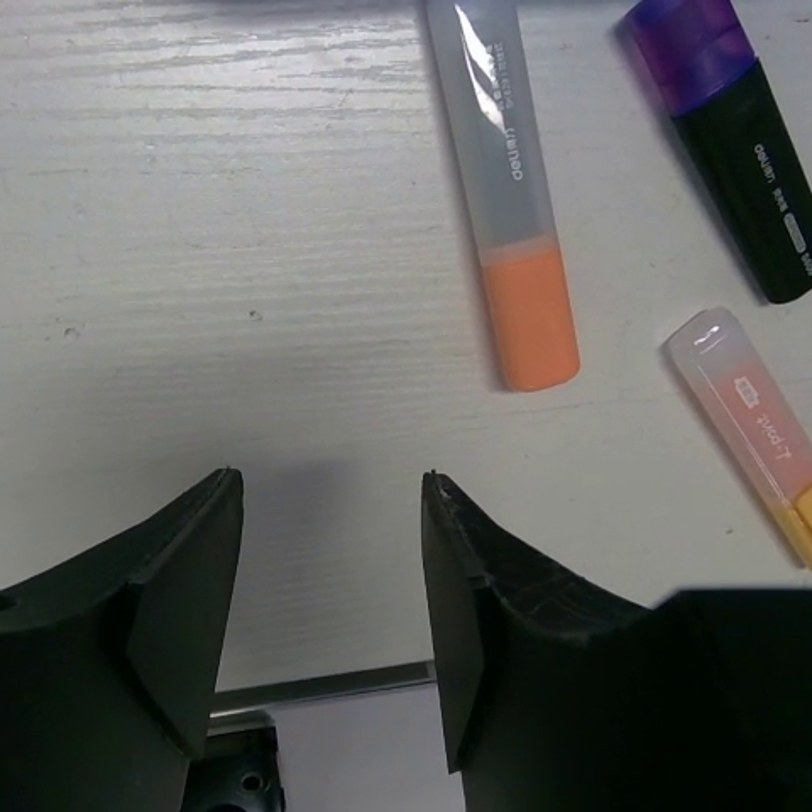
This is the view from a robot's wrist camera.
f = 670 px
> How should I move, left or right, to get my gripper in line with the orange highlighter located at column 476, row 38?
right
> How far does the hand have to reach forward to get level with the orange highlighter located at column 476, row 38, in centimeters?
11.1 centimeters
